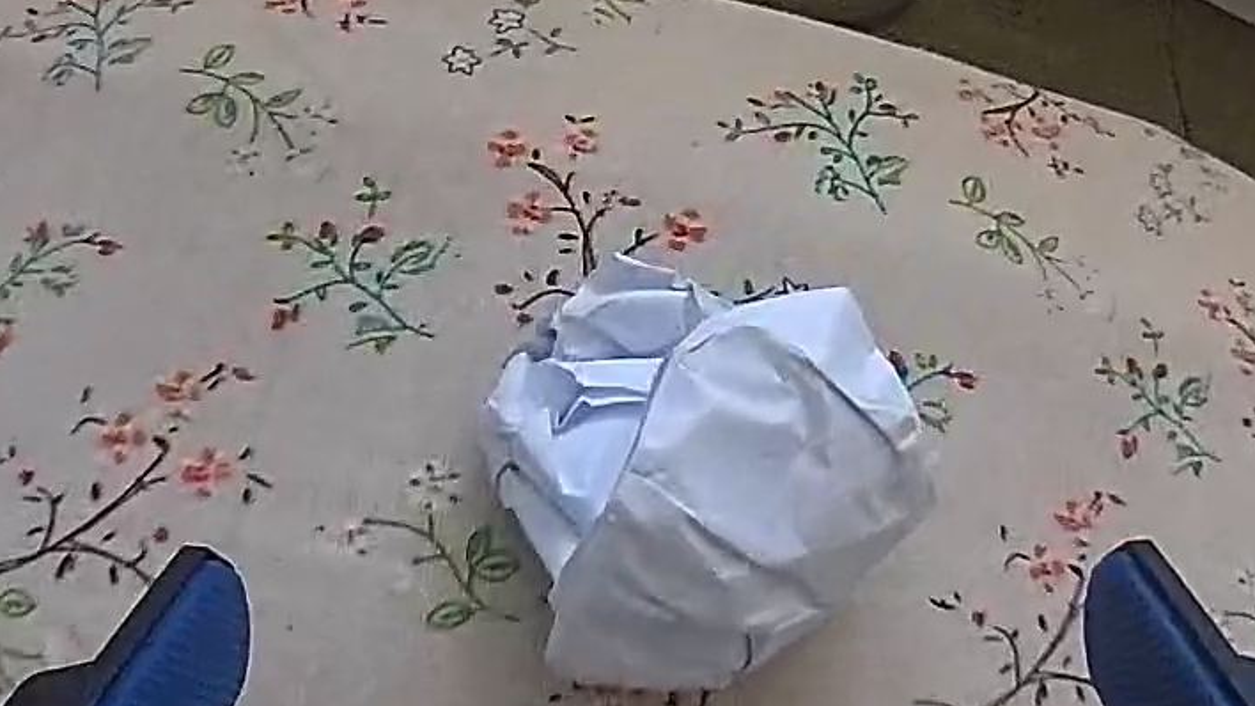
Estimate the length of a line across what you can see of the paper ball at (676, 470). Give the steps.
Actual size ~ 7.2 cm
Endpoints: (518, 519), (912, 399)
Apparent size = sqrt((912 - 518)**2 + (519 - 399)**2) = 412 px
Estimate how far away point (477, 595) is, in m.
0.20
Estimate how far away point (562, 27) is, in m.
0.28
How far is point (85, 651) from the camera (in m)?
0.18
